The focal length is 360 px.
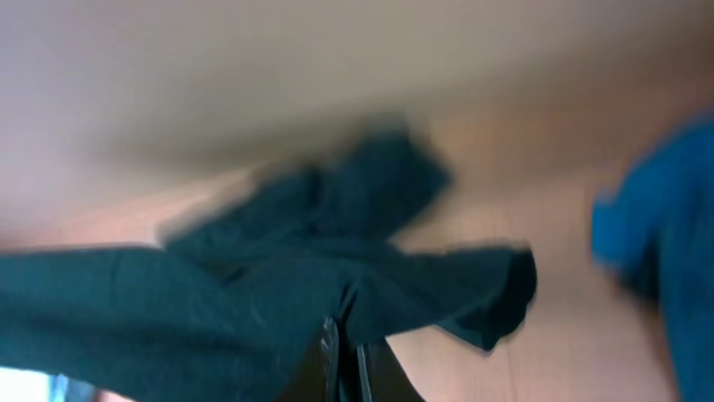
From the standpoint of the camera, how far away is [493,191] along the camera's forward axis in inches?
18.74

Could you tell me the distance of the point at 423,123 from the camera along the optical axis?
0.54 metres

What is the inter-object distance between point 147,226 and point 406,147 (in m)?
0.49

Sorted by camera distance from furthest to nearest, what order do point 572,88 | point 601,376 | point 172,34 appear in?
point 572,88, point 601,376, point 172,34

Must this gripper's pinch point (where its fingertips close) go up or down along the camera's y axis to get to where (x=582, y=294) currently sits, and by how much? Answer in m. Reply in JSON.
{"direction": "down", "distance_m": 0.072}

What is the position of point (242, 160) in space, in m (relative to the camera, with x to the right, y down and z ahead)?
(-0.188, -0.067, 0.612)

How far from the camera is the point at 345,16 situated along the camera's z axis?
0.35 meters

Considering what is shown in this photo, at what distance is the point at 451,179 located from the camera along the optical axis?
0.50m

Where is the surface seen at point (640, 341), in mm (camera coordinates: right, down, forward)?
(302, 149, 377)

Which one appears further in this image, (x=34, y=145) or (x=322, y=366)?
(x=34, y=145)

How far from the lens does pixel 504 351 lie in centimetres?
41.5

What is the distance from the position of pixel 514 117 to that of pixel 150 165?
1.863 ft

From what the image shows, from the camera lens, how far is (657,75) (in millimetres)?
454

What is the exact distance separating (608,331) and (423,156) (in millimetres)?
298

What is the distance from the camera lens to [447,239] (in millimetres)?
476

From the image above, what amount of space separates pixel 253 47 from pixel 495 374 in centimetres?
44.6

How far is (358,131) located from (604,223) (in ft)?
1.14

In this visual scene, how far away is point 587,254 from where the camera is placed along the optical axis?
1.372 feet

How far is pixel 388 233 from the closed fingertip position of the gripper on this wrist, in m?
0.39

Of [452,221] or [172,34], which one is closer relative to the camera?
[172,34]

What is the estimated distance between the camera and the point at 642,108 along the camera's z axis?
447mm

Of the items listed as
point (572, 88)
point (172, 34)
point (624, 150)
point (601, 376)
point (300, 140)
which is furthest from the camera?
point (300, 140)

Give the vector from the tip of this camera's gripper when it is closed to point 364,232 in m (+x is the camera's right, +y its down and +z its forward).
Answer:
(0.014, 0.008, 0.381)

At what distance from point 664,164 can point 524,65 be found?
19.4 cm

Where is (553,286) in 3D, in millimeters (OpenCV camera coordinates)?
(233, 101, 419)

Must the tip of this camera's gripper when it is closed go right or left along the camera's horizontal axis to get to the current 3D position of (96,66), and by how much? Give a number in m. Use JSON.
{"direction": "left", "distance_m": 0.266}

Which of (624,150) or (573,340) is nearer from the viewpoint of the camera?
(573,340)
